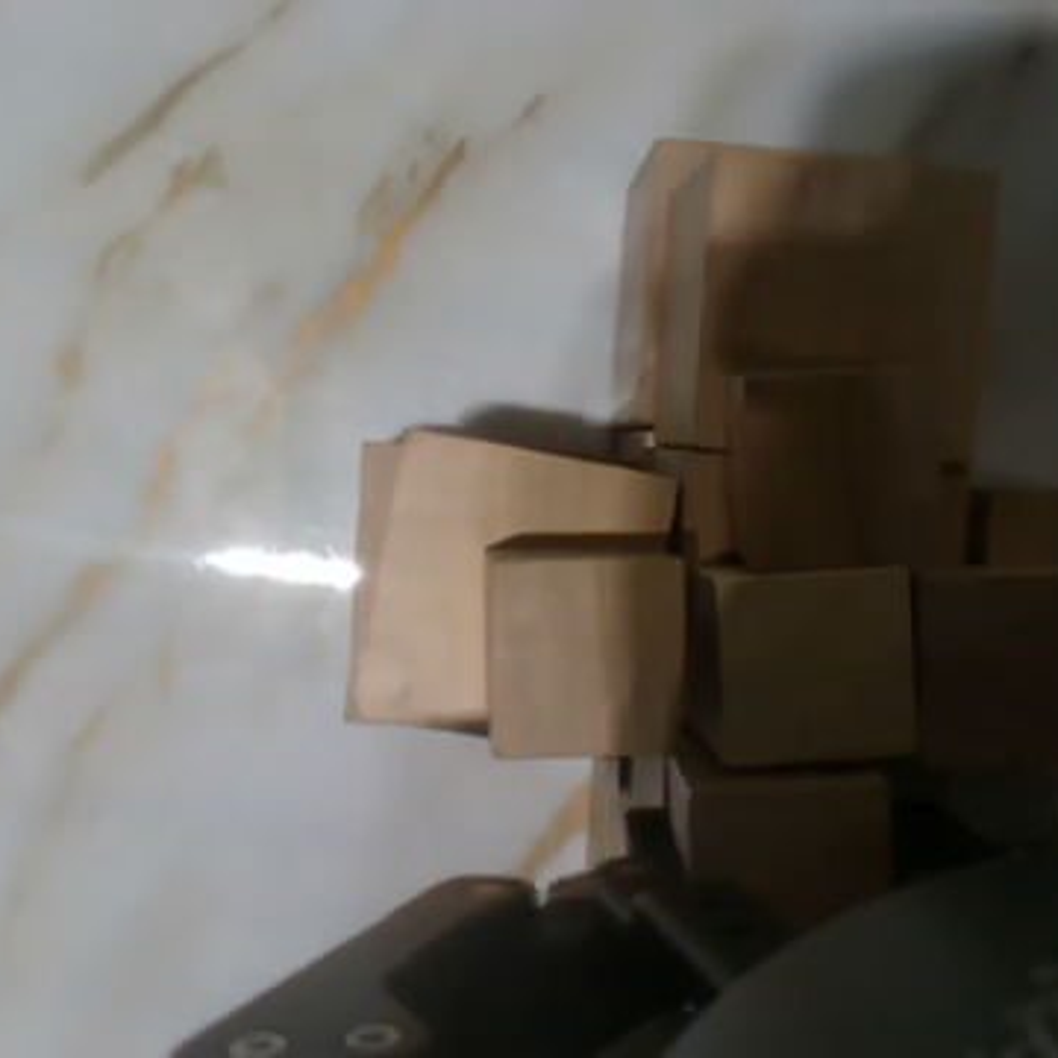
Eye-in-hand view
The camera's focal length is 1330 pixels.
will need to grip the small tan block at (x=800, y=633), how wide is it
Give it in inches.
About 1.3 in
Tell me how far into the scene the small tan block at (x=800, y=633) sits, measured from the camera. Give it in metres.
About 0.200 m
